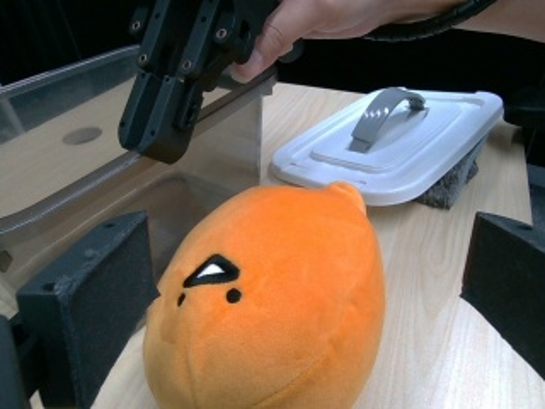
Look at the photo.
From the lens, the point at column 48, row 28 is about 186.9 cm away.
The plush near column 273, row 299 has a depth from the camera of 13.8 cm.
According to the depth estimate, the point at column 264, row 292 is 14.0 cm from the camera.
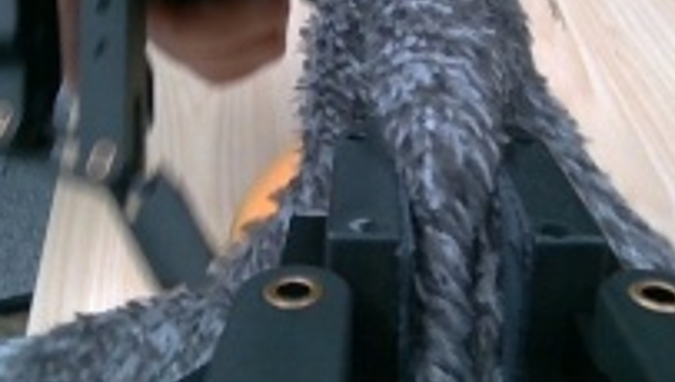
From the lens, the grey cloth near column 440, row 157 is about 8.5 cm away.
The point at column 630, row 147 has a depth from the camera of 31.1 cm.
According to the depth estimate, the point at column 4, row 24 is 14.6 cm from the camera.
